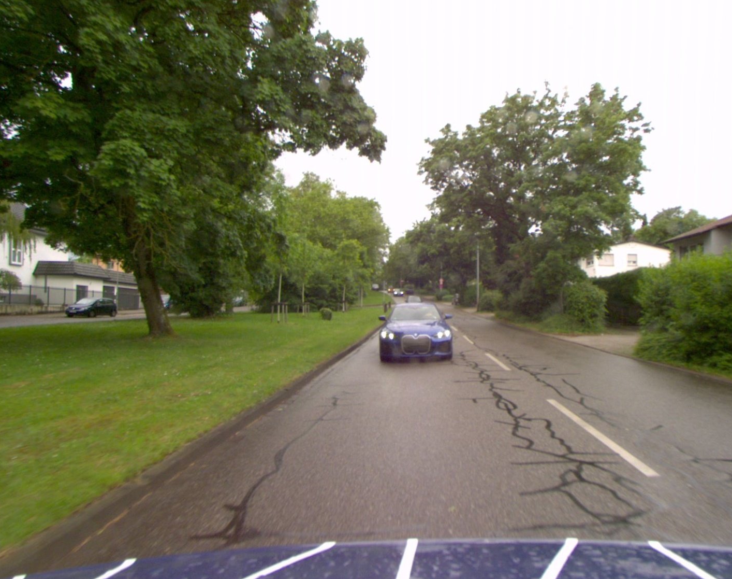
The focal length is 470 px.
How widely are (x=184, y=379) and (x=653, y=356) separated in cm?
1097

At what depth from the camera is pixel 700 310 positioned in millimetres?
9459

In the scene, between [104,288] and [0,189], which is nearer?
[0,189]

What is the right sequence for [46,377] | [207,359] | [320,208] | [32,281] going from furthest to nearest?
[320,208] → [32,281] → [207,359] → [46,377]

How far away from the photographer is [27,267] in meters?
46.4

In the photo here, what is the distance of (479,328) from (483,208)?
8.81 metres

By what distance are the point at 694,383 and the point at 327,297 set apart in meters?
37.9

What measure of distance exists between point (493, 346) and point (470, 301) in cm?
3761

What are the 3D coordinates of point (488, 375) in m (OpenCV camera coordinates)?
(2.69, 1.83, 9.79)

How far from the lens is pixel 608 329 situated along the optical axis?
22.3 m

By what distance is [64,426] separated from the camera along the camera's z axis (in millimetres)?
6004

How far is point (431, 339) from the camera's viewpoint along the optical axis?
12120 mm

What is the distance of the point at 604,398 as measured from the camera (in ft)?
24.3

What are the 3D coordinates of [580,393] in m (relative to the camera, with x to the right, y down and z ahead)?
(3.78, 1.82, 7.82)

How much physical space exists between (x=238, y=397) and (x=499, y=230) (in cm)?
2929

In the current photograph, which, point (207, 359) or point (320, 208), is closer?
point (207, 359)

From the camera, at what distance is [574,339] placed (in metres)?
19.2

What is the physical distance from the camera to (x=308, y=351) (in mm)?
13519

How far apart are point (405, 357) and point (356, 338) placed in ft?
21.9

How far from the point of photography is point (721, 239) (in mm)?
31304

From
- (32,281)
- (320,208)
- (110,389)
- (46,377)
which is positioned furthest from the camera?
(320,208)

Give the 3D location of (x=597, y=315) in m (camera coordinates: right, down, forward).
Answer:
(10.21, 1.14, 19.55)
